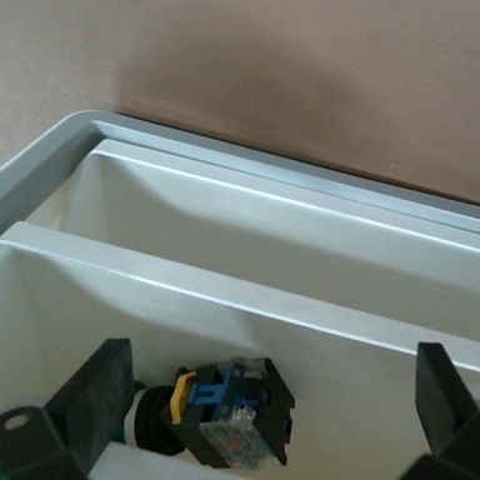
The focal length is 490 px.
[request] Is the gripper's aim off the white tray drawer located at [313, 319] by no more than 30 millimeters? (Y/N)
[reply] Y
